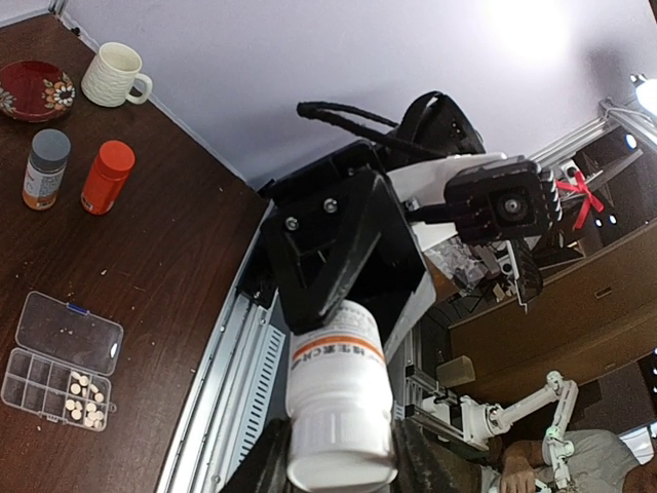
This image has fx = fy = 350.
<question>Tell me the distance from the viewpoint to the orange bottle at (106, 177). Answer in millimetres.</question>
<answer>Roughly 365 mm.</answer>
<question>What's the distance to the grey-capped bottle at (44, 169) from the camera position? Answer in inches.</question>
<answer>Somewhere near 11.6 in.</answer>
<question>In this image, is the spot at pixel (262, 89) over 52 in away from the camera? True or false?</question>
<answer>false</answer>
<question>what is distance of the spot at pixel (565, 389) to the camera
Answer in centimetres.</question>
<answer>Approximately 87.5 cm.</answer>
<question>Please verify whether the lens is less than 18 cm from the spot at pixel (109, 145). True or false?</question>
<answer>false</answer>
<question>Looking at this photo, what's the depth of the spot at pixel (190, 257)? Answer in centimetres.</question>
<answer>52.5 cm from the camera.</answer>
